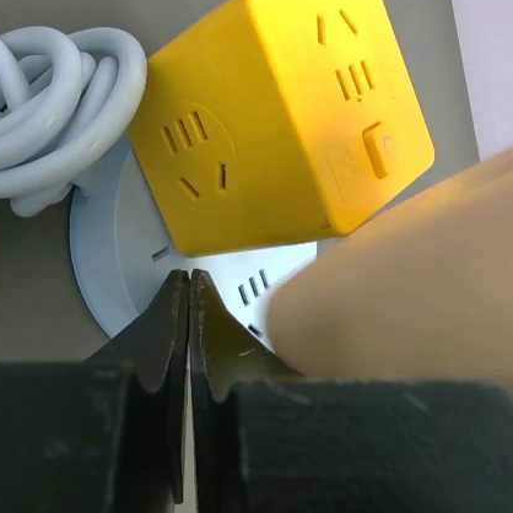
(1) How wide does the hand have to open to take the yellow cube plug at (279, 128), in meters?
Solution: 0.080 m
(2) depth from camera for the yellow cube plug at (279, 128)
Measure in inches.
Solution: 4.3 in
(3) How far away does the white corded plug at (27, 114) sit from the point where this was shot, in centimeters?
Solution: 11.0 cm
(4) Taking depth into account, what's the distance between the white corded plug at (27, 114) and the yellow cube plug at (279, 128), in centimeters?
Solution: 5.8 cm
